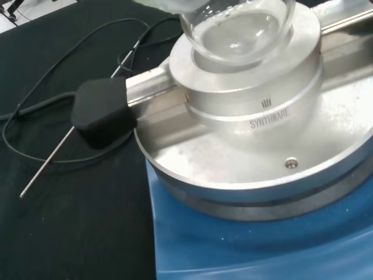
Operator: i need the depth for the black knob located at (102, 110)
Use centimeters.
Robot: ~18.5 centimeters
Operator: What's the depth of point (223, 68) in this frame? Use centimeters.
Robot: ~17.3 centimeters
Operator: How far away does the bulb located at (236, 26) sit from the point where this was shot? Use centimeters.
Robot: ~17.8 centimeters
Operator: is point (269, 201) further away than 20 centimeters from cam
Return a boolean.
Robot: False
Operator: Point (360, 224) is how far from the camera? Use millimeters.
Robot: ~160 millimeters
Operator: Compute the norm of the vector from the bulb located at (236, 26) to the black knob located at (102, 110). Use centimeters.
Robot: ~8.0 centimeters
